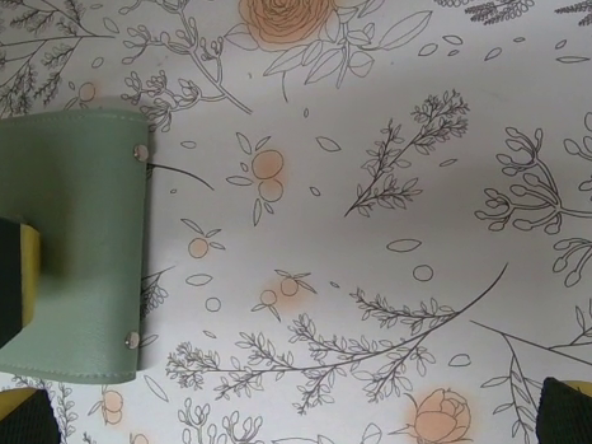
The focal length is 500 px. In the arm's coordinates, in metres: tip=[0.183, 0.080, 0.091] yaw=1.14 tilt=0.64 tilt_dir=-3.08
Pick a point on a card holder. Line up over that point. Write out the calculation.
Card holder: at (65, 174)
Where the gripper would land: (375, 347)
Error right in the picture ≈ -0.115 m
Error up in the picture ≈ 0.065 m
Picture right, in the arm's axes = (cos(yaw), sin(yaw)) = (cos(1.14), sin(1.14)) = (0.418, 0.909)
Picture up, in the arm's axes = (-sin(yaw), cos(yaw)) = (-0.909, 0.418)
Move = error right × picture right + error up × picture up = -0.115 × (0.418, 0.909) + 0.065 × (-0.909, 0.418) = (-0.107, -0.077) m
New position = tip + move = (0.183, 0.080) + (-0.107, -0.077) = (0.076, 0.003) m
Distance to move = √((-0.107)² + (-0.077)²) = 0.132 m
Lined up before moving (within 0.02 m)? 0.132 ≥ 0.02, so no
